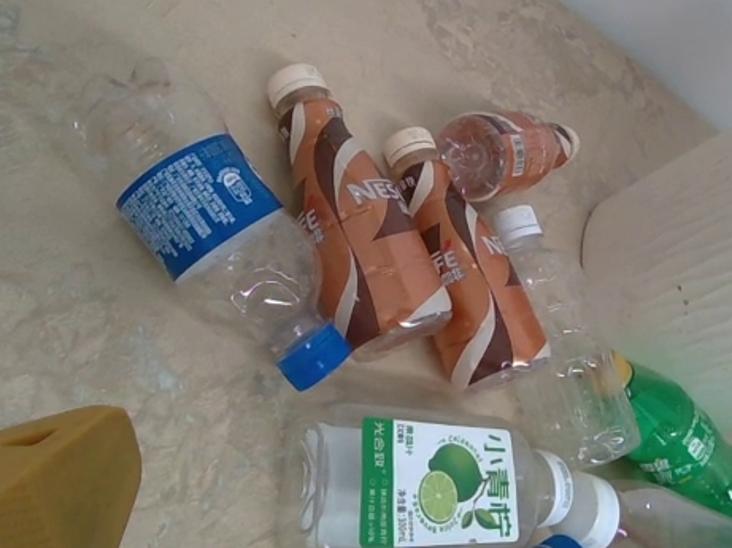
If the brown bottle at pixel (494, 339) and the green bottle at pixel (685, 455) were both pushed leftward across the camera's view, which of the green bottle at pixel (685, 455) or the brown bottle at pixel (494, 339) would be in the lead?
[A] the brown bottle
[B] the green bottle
[A] the brown bottle

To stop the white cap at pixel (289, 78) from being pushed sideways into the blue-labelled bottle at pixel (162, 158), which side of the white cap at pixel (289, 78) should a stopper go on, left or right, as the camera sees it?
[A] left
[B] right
[A] left

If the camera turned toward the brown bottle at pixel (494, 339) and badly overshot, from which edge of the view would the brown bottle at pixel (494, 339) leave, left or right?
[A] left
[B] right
[A] left

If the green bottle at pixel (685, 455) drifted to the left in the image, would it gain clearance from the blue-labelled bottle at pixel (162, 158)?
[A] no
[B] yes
[A] no

